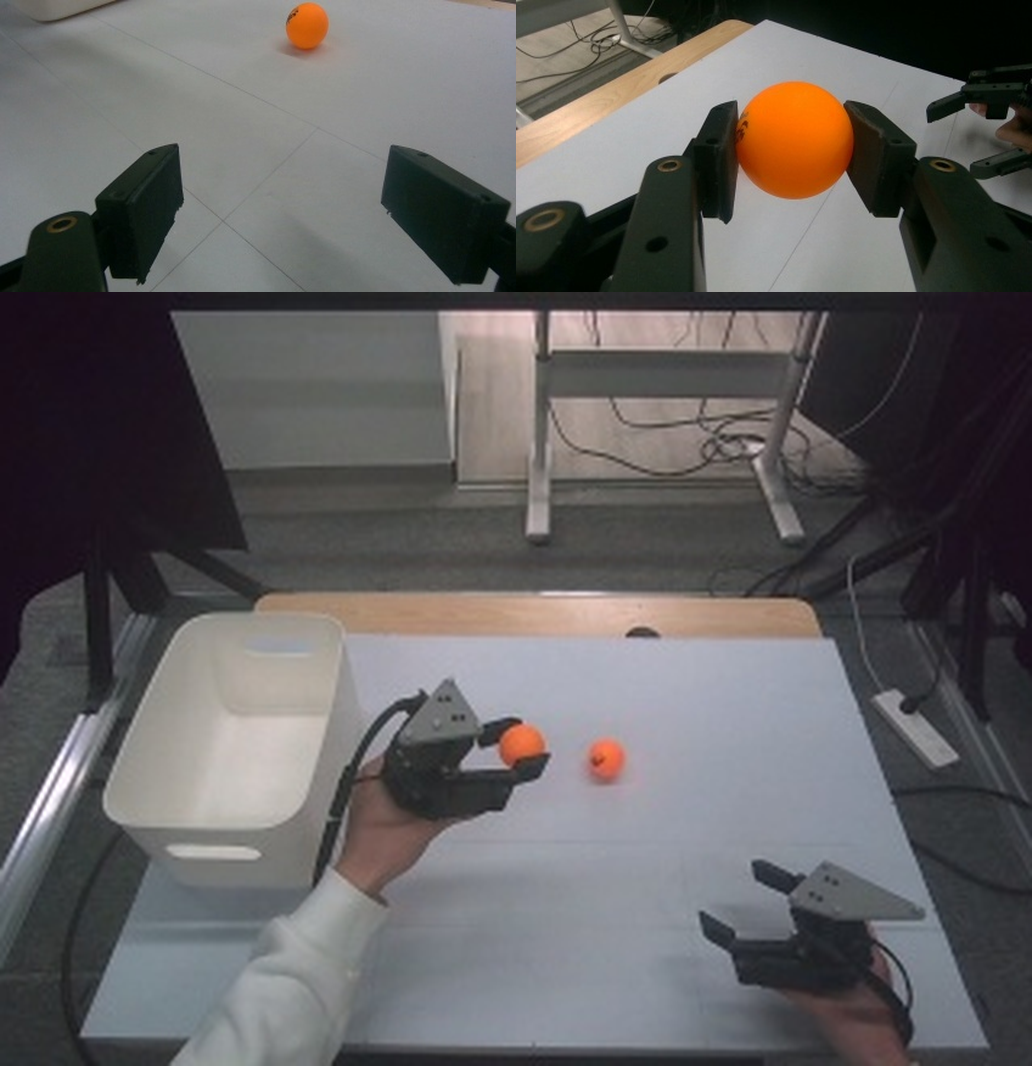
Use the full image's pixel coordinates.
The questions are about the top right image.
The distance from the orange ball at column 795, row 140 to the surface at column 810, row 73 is 36.9 cm.
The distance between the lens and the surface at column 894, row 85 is 41.9 cm.
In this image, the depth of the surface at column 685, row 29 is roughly 190.2 cm.
